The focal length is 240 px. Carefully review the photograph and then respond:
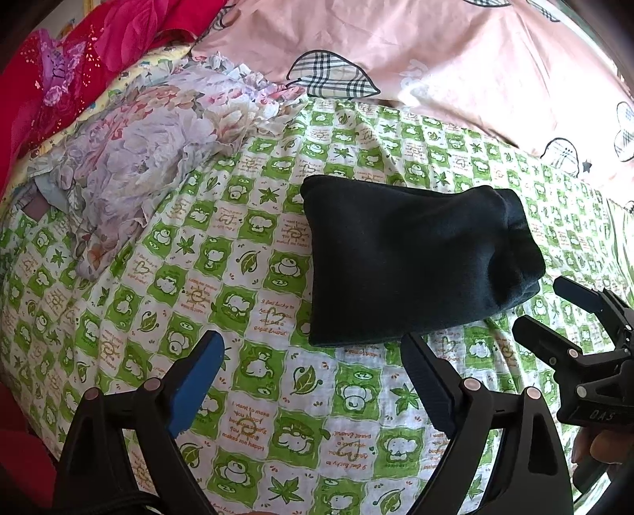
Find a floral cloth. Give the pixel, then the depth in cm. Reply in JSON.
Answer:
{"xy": [138, 166], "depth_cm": 23.2}

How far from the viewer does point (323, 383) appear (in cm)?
17.6

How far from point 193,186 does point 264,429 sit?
0.974ft

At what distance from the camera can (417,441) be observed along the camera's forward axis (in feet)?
0.473

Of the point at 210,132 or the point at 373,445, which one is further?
the point at 210,132

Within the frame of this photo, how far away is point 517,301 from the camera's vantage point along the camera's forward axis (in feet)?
0.570

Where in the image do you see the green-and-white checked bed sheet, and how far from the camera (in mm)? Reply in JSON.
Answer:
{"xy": [257, 396], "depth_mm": 168}

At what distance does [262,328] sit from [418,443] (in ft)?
0.541

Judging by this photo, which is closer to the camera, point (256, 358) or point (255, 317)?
point (256, 358)

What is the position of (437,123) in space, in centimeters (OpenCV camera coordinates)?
(22.2, -25.2, 33.7)

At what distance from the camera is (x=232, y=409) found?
0.527 ft

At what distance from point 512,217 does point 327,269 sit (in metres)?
0.203

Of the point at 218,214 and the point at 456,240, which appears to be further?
the point at 218,214

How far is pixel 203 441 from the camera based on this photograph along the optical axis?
142 millimetres

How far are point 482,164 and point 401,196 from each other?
0.235 m

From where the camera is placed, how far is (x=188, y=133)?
27.3cm

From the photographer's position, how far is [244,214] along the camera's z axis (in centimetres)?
27.0

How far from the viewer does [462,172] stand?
0.989ft

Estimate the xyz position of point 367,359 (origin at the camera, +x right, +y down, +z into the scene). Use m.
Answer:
(0.045, 0.076, 0.187)
